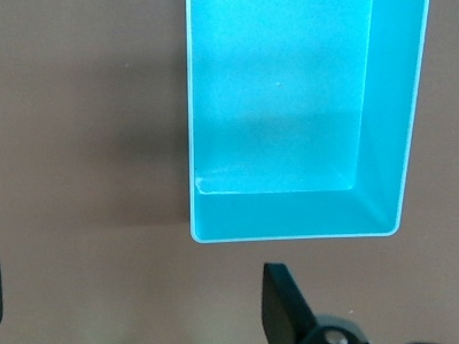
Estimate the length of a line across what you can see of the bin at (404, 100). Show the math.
True size ~ 25.5 cm
Opposite edges: (188, 95), (417, 90)
Apparent size = sqrt((417 - 188)**2 + (95 - 90)**2) = 229 px
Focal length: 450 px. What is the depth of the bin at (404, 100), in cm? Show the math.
Depth = focal length * true size / apparent size = 450 * 25.5 / 229 = 50.1 cm
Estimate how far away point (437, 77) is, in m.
0.559
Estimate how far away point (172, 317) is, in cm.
66.2
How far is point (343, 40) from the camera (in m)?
0.544
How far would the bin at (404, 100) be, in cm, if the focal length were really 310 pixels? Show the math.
Depth = focal length * true size / apparent size = 310 * 25.5 / 229 = 34.5 cm
